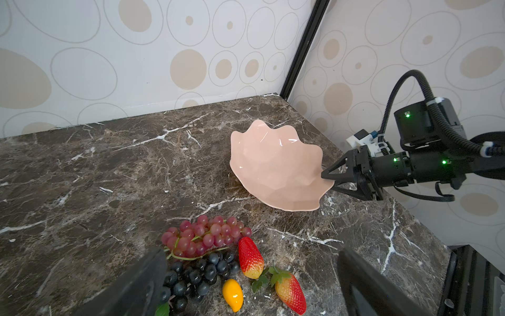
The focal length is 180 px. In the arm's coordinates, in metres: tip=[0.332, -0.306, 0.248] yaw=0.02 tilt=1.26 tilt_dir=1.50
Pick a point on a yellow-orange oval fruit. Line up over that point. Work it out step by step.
Yellow-orange oval fruit: pixel (233, 293)
Going straight down, the gripper lands at: (206, 315)
Gap right in the picture ≈ 0.033 m
Gap up in the picture ≈ 0.022 m
Picture right, in the arm's axes = (cos(yaw), sin(yaw)) = (cos(0.02), sin(0.02)) = (1.000, 0.020)
Picture up, in the arm's axes = (-sin(yaw), cos(yaw)) = (-0.020, 1.000)
Move = gap right * picture right + gap up * picture up = 0.033 * (1.000, 0.020) + 0.022 * (-0.020, 1.000) = (0.033, 0.023) m
Target = tip + move = (0.332, -0.306) + (0.033, 0.023) = (0.365, -0.283) m
Length of the move = sqrt(0.033^2 + 0.023^2) = 0.040 m
Already lined up (within 0.02 m)? 0.040 >= 0.02, so no
